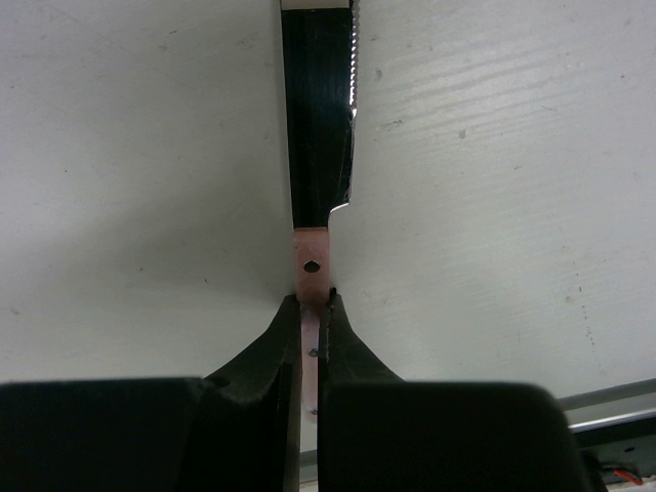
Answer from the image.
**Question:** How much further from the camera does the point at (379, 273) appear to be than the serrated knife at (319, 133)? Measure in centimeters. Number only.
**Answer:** 4.0

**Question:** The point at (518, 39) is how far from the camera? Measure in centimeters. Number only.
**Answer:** 9.8

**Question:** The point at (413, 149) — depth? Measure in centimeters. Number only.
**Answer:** 11.5

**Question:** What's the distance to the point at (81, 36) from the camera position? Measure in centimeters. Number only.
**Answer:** 9.0

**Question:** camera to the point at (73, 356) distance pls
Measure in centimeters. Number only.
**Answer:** 16.1

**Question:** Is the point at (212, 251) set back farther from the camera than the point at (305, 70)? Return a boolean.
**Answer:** true

